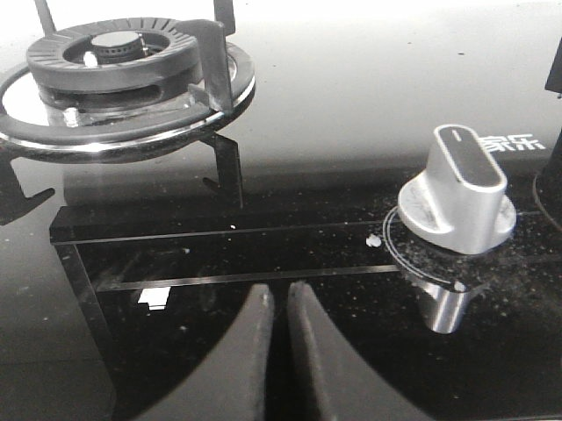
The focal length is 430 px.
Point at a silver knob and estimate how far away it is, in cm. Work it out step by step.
Location: (455, 205)
Edge pixels: (437, 244), (488, 154)
Size in the image = √((488 − 437)² + (244 − 154)²) = 103 px
Physical size ≈ 3.6 cm
Depth = focal length × physical size / size in the image = 430 × 3.6 / 103 = 15.0 cm
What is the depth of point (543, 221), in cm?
18.1
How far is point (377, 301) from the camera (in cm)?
15.2
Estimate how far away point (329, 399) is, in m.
0.066
